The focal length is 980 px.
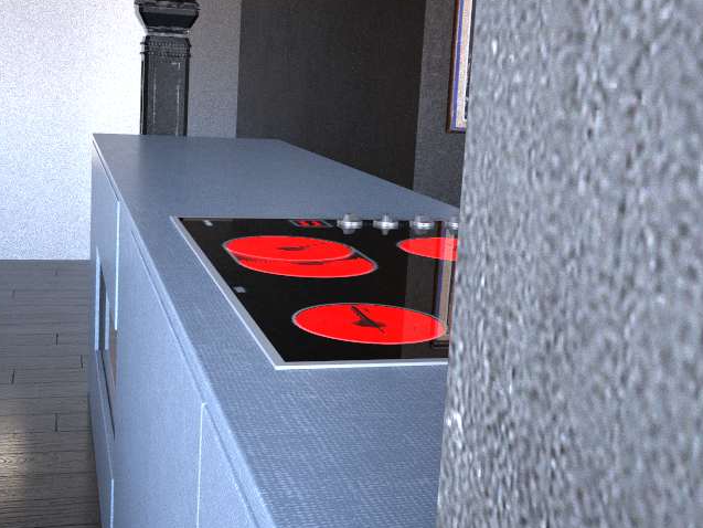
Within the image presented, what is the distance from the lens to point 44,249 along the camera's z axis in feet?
16.9

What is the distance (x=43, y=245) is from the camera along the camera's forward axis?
16.9 ft

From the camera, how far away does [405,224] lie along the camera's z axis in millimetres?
1550

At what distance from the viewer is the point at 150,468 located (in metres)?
1.15

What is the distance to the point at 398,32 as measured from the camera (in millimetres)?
5918

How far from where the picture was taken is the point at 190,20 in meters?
3.24

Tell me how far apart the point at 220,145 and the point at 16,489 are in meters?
1.11

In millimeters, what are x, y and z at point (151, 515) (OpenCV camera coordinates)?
(-231, 290, 1138)

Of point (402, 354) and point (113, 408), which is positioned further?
point (113, 408)

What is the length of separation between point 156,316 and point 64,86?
423 centimetres

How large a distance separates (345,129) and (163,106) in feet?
12.4

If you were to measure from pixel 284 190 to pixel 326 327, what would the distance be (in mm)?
1032

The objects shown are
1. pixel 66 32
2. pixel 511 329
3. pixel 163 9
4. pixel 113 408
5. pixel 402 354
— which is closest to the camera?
pixel 511 329

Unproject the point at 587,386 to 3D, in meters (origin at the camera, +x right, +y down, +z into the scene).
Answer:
(0.05, 0.02, 0.19)

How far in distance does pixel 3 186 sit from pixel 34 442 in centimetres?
262

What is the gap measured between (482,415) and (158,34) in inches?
125

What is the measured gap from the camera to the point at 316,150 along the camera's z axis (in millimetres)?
7783

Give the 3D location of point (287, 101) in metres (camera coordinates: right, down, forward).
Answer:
(-0.58, -1.46, 8.74)

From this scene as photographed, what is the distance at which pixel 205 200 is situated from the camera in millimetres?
1709

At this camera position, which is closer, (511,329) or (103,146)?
(511,329)

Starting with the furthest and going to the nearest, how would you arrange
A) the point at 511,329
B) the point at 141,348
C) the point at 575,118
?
the point at 141,348 > the point at 511,329 > the point at 575,118

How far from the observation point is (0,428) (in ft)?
9.32

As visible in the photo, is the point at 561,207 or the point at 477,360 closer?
the point at 561,207
